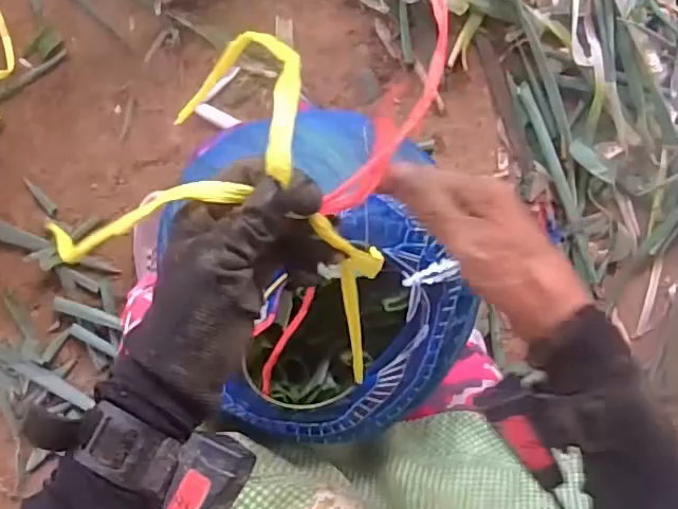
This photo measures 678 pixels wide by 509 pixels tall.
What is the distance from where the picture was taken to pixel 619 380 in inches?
12.14

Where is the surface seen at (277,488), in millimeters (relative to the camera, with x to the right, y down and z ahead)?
(-44, 168, 448)

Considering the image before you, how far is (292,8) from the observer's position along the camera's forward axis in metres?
1.037

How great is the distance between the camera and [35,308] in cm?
115.1

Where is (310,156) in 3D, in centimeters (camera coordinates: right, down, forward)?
(-2.2, -7.8, 51.2)

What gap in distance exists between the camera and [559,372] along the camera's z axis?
320mm

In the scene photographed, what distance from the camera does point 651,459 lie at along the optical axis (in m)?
0.303

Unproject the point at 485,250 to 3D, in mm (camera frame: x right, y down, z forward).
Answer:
(73, -3, 320)

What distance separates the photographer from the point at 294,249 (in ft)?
1.188

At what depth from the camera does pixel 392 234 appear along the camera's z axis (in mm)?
480

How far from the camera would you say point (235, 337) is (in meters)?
0.343

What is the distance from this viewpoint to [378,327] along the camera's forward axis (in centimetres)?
54.9
